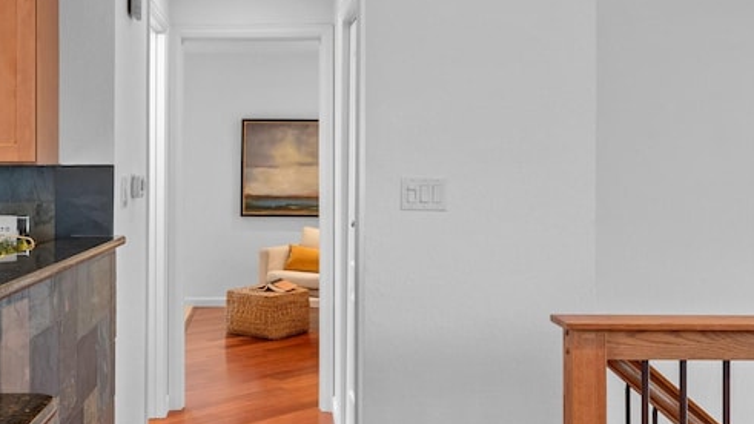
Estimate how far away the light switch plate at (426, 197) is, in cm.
301.0
